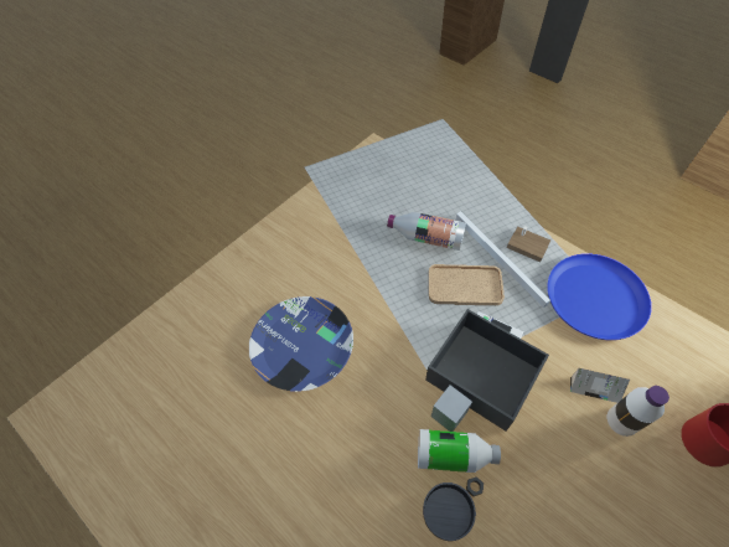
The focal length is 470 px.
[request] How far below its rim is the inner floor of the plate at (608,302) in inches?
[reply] 0.7 in.
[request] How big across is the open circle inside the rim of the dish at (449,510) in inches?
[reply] 3.0 in.
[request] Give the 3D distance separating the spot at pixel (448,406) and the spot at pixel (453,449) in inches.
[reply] 2.8 in.
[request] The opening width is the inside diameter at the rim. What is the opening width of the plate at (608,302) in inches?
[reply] 7.9 in.
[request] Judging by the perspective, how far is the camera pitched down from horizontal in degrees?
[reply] 56 deg.
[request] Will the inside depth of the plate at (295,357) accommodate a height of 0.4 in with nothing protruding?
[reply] Yep.
